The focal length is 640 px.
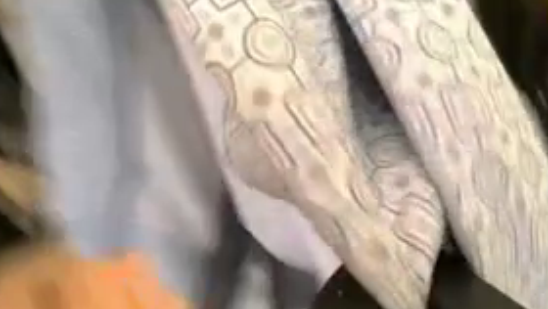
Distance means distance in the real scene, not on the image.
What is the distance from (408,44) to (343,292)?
0.133 ft

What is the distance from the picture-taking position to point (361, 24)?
100 mm

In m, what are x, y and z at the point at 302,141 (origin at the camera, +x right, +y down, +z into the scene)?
(0.004, -0.002, 0.092)

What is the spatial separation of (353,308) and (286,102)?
0.033 meters

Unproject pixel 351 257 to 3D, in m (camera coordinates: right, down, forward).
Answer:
(0.011, 0.014, 0.085)

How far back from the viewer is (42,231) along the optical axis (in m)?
0.622

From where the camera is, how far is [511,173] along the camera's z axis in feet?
0.313

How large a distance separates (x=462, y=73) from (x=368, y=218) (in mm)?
29

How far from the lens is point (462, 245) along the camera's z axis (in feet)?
0.302

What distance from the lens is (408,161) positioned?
0.324ft

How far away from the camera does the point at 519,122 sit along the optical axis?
0.320 ft

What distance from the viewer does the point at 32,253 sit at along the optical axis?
1.992 ft

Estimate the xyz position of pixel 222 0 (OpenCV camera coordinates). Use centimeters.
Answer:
(-0.8, -2.4, 10.3)

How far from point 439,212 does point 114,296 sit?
502 mm

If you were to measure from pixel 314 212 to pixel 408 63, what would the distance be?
28 mm

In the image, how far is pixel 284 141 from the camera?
0.303 feet

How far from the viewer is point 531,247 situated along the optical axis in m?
0.095
